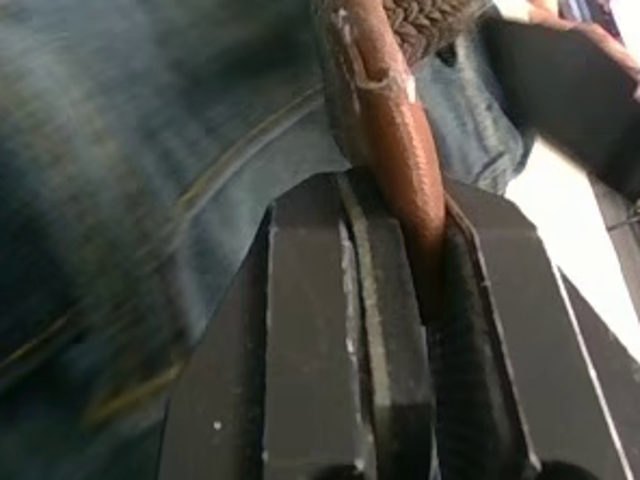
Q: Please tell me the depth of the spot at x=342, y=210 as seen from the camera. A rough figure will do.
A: It's 0.08 m away.
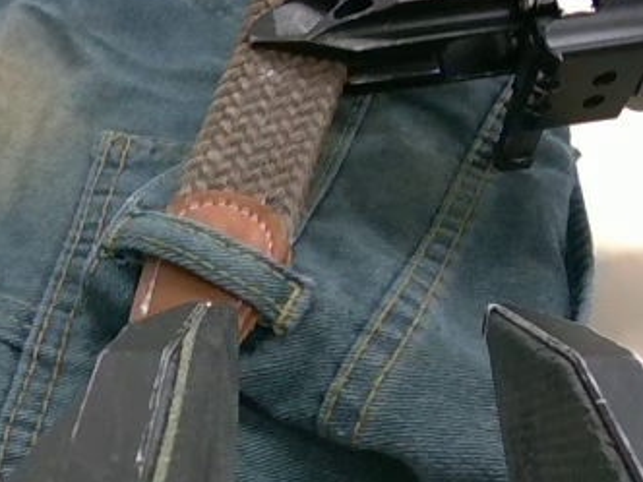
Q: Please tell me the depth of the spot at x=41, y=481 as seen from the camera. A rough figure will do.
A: It's 0.06 m away.
